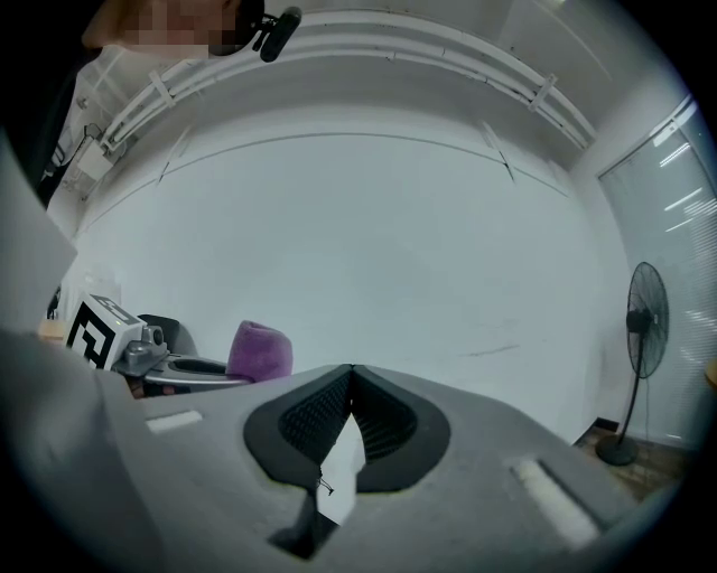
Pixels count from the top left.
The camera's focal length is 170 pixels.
- I want the one farther from the camera, the cloth at <259, 349> or the spot at pixel <391, 168>. Reply in plain English.
- It would be the spot at pixel <391, 168>.
- Figure out the depth difference between the spot at pixel <352, 176> and the closer spot at pixel <365, 382>
Reply in plain English.
- The spot at pixel <352, 176> sits 59.0 cm further back.
- Is the spot at pixel <463, 346> more in the foreground than the spot at pixel <399, 203>? Yes or no?
- Yes.
- What is the depth value of the spot at pixel <295, 170>? Reply in plain English.
- It's 68.4 cm away.
- If you measured straight from the cloth at <259, 349> to the spot at pixel <352, 176> with a ruler, what would you get? Reply in plain English.
- Somewhere around 76.6 cm.
